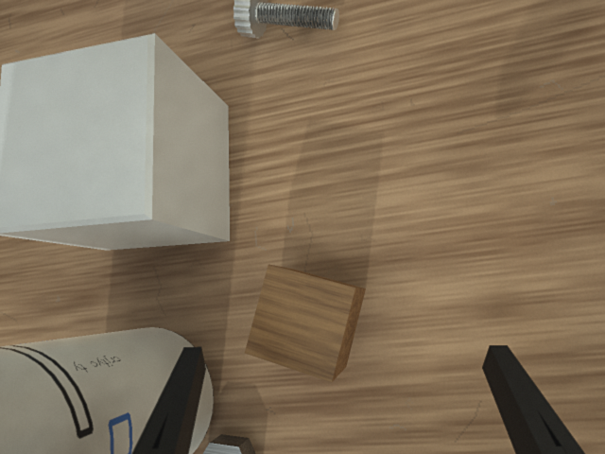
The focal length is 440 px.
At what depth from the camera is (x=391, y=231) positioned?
16.1cm

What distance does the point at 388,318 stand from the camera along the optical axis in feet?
0.51

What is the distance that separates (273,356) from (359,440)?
0.05 metres

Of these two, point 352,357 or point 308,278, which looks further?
point 352,357

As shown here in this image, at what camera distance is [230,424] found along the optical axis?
0.17 metres

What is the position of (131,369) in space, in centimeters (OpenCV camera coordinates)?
(-5.0, 4.2, 12.9)

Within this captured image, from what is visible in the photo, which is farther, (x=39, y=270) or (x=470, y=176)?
(x=39, y=270)

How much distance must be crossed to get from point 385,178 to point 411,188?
0.01 meters

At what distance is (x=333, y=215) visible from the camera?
16.7 centimetres

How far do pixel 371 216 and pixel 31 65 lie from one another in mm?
124

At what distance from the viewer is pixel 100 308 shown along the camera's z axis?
18.6 cm

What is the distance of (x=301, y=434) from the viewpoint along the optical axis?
15.9 centimetres

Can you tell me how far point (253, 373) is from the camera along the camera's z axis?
0.17 metres

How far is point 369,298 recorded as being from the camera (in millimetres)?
159

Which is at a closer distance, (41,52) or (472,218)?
(472,218)

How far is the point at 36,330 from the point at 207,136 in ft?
0.39

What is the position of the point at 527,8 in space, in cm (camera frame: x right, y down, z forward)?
(8.2, -7.9, 16.0)
